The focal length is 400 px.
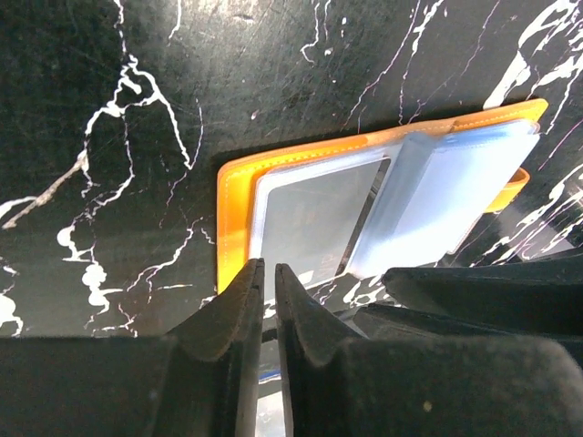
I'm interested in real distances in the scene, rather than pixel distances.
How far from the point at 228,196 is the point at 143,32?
6.2 centimetres

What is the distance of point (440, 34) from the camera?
0.132 metres

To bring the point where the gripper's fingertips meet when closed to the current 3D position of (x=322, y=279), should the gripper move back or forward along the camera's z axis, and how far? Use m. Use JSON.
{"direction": "forward", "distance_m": 0.075}

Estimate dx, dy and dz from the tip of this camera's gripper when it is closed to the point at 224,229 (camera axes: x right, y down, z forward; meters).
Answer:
(-0.017, -0.015, 0.006)

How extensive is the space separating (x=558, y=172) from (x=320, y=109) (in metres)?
0.214

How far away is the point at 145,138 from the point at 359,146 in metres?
0.078

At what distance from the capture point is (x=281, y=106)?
0.125 metres

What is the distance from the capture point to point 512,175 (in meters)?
0.194

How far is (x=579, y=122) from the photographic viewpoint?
0.224m

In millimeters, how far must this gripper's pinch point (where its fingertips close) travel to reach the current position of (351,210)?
52

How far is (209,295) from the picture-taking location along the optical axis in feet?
0.641

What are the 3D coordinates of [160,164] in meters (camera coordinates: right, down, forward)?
(-0.041, -0.017, 0.122)

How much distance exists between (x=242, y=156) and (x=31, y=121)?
0.062 meters

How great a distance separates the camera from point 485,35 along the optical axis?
0.141 metres

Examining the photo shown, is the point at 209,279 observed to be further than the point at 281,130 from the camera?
Yes

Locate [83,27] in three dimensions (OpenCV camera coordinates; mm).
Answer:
(-46, -42, 85)

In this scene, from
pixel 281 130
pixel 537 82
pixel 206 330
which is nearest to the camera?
pixel 206 330

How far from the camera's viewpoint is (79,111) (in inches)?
3.86

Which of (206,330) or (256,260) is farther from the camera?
(256,260)

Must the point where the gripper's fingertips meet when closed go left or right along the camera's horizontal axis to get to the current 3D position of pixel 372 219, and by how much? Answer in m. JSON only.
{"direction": "right", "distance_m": 0.048}

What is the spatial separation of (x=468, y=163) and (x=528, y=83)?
0.044 metres

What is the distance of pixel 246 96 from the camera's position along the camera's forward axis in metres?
0.117

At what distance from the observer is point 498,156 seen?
6.91 inches

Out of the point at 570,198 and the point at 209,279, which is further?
the point at 570,198

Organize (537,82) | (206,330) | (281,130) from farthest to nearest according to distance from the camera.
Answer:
(537,82)
(281,130)
(206,330)

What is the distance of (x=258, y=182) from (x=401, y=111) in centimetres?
6.2

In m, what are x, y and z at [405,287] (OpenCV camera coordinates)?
(0.050, 0.030, 0.175)
